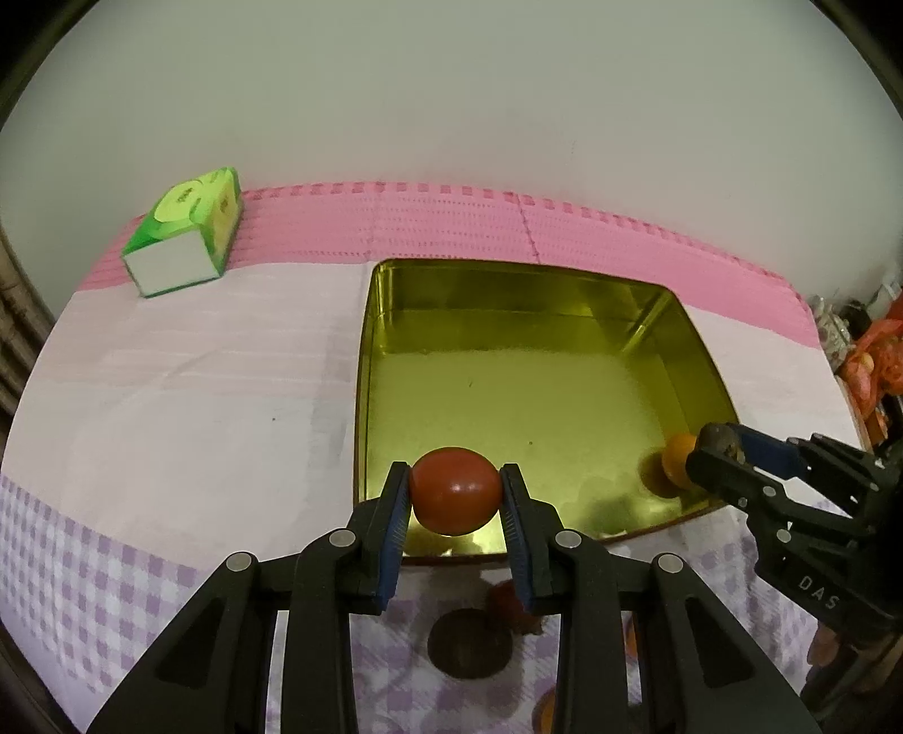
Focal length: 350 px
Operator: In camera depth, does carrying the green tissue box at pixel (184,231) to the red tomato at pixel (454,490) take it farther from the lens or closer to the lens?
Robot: closer
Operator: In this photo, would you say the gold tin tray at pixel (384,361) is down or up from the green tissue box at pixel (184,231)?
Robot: down
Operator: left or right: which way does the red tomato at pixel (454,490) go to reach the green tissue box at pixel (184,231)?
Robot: left
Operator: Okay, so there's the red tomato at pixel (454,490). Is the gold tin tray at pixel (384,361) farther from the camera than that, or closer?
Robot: farther
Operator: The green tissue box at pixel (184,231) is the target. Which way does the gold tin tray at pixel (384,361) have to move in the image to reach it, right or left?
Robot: left
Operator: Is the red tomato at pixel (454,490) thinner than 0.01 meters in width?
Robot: No.
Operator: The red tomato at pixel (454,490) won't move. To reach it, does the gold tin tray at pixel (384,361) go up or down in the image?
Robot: down
